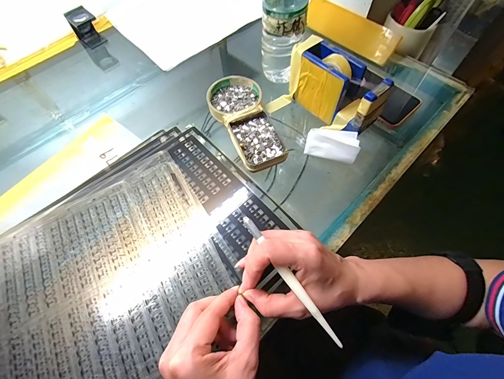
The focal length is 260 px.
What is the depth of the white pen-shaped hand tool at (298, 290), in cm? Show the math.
Opposite edges: (243, 217), (342, 348)
Real size across the view ≈ 14.9 cm
Apparent size = √((342 - 243)² + (348 - 217)²) = 164 px
Distance from the camera = focal length × real size / apparent size = 260 × 14.9 / 164 = 23.6 cm
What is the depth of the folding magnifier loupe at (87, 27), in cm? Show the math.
Opposite edges: (74, 8), (98, 46)
Real size across the view ≈ 8.4 cm
Apparent size = √((98 - 74)² + (46 - 8)²) = 45 px
Distance from the camera = focal length × real size / apparent size = 260 × 8.4 / 45 = 48.5 cm
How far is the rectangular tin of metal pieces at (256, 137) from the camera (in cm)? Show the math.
Opposite edges: (241, 114), (271, 166)
Real size across the view ≈ 8.6 cm
Apparent size = √((271 - 241)² + (166 - 114)²) = 60 px
Distance from the camera = focal length × real size / apparent size = 260 × 8.6 / 60 = 37.3 cm
